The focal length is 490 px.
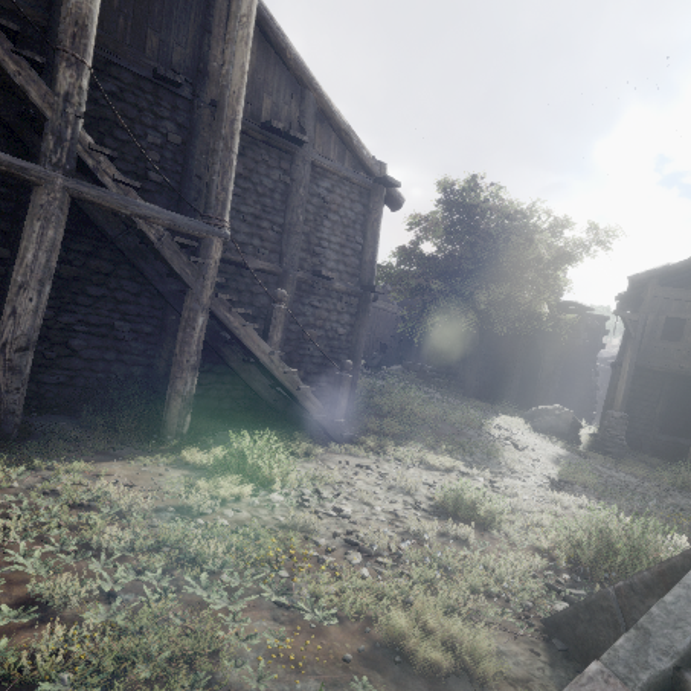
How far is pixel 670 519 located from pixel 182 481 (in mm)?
9574

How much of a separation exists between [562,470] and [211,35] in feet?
41.2

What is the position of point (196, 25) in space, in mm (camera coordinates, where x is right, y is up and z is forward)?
(-2938, 6443, 10555)

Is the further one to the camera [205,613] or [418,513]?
[418,513]

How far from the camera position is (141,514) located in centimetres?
565

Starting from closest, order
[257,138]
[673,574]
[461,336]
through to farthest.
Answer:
[673,574]
[257,138]
[461,336]

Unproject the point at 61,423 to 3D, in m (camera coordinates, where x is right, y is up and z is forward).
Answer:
(-4.75, -1.35, 8.82)

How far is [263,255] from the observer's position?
11.8 metres

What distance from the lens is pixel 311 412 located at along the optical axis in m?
10.3

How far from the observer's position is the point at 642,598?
3.48 metres

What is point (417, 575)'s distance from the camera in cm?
490

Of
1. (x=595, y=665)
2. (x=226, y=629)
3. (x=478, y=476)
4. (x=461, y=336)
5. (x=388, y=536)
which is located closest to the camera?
(x=595, y=665)

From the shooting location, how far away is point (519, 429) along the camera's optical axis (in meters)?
16.9

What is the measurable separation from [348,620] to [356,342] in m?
9.67

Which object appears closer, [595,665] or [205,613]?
[595,665]

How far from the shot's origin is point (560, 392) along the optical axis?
96.7 feet

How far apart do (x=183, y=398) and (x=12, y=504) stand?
3573 millimetres

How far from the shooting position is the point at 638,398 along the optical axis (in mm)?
19745

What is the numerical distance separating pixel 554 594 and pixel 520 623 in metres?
1.07

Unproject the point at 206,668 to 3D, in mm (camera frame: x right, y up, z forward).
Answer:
(-912, -2171, 3299)

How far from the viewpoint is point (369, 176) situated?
1340cm

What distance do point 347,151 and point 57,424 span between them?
9066mm
